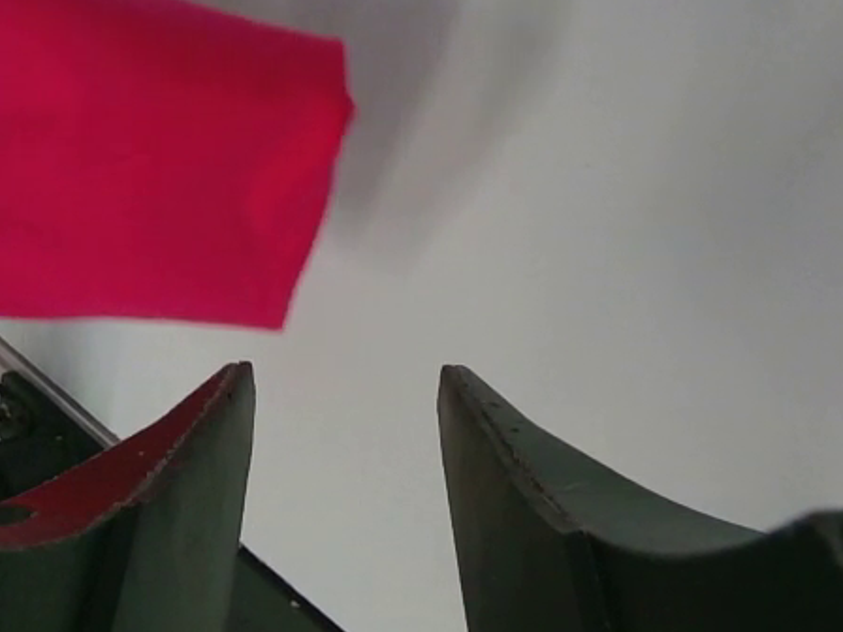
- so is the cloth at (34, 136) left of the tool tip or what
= Yes
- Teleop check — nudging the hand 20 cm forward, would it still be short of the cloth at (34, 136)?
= No
